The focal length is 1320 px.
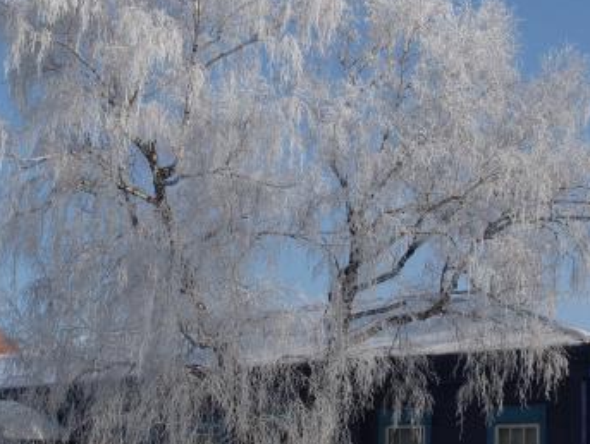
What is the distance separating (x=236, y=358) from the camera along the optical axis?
20.1 metres

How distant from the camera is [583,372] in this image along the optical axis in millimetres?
22370

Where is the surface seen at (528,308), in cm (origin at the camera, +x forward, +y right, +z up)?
(2032, 360, -134)

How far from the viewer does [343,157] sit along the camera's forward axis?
20.3 metres

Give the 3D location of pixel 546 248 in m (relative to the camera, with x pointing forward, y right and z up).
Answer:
(20.43, 3.88, -0.41)

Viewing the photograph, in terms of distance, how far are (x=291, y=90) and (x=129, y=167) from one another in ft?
9.23

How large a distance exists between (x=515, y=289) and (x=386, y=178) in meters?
2.62

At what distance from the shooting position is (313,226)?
20186mm

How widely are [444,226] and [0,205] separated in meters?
6.88

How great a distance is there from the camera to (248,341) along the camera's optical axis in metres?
20.1

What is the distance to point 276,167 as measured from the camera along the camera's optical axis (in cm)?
2027

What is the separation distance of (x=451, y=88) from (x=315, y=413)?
547 centimetres

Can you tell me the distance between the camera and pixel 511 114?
829 inches

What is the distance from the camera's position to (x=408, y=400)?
2357 cm

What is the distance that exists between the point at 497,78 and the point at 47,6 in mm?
7232

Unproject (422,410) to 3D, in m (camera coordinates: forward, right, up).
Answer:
(23.05, 2.23, -3.30)

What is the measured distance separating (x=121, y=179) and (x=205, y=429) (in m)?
4.17

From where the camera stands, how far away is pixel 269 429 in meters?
20.6
